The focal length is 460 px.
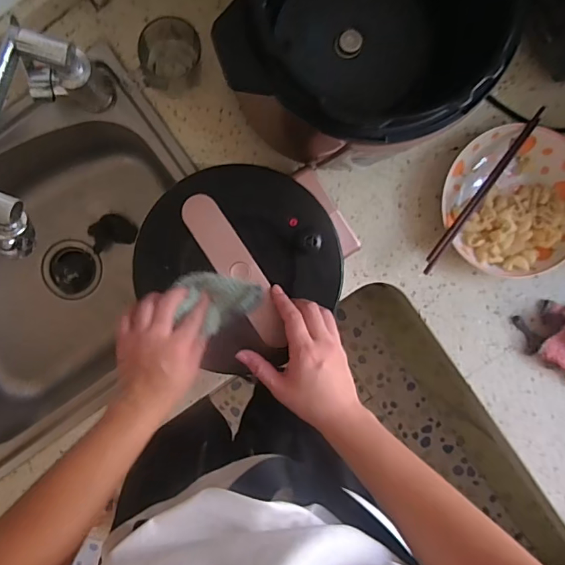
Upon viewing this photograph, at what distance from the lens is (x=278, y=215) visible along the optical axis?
57.6 centimetres

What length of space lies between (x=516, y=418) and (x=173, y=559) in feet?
1.816

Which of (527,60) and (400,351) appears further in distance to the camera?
(400,351)

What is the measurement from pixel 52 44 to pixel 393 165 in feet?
1.495

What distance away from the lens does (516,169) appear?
2.191 feet

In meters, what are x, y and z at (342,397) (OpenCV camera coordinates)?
(0.059, 0.123, 0.517)

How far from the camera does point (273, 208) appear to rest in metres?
0.574

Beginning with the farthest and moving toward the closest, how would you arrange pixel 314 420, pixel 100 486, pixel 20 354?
pixel 20 354
pixel 314 420
pixel 100 486

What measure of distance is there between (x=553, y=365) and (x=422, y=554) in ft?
1.243

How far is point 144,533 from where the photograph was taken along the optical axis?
387mm

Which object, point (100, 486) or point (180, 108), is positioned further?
point (180, 108)

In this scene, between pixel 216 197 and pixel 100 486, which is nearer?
pixel 100 486

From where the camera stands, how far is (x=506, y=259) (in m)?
0.677

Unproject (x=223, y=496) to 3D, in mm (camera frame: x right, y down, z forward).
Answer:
(-56, 190, 415)

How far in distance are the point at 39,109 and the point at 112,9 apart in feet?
0.544

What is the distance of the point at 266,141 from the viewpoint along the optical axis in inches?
24.55

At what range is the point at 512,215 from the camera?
65.5 cm

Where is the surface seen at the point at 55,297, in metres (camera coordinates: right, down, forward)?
(-0.414, 0.027, 0.775)

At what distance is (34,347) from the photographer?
762 millimetres

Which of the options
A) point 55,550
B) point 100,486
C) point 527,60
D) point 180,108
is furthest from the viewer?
point 527,60

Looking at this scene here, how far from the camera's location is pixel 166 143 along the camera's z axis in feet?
1.991

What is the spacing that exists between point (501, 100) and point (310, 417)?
49.3 cm

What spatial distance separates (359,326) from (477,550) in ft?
3.332
